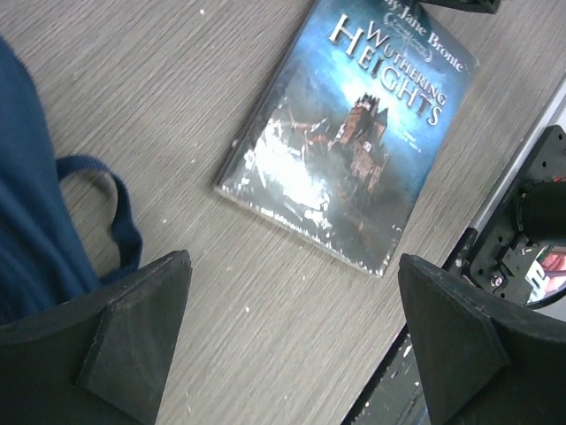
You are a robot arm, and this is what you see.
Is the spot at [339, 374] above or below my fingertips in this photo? Below.
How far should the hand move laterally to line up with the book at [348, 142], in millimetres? 42 mm right.
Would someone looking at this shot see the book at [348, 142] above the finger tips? Yes.
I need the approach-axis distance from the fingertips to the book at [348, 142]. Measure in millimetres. 150 mm.
